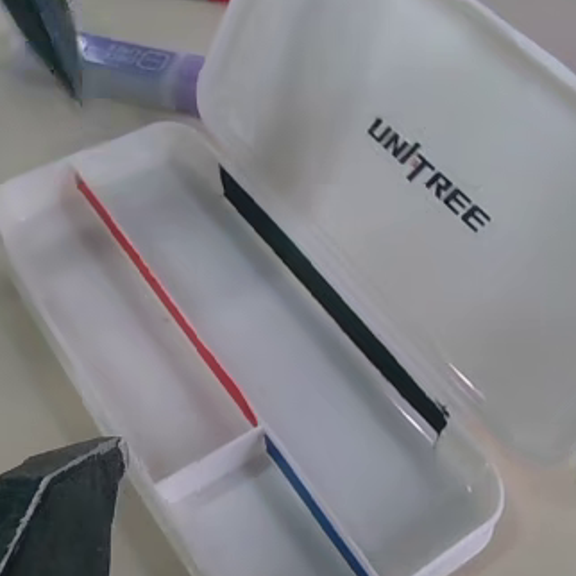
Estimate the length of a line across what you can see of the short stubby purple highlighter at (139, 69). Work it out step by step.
Physical size ≈ 2.2 cm
Endpoints: (134, 98), (143, 47)
Apparent size = √((143 − 134)² + (98 − 47)²) = 52 px
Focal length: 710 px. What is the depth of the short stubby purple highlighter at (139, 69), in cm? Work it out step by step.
Depth = focal length × physical size / apparent size = 710 × 2.2 / 52 = 30.0 cm
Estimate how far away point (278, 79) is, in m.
0.246
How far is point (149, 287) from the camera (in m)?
0.249
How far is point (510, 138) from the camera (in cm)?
19.6
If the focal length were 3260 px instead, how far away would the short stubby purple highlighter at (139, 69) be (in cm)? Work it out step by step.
Depth = focal length × physical size / apparent size = 3260 × 2.2 / 52 = 137.9 cm
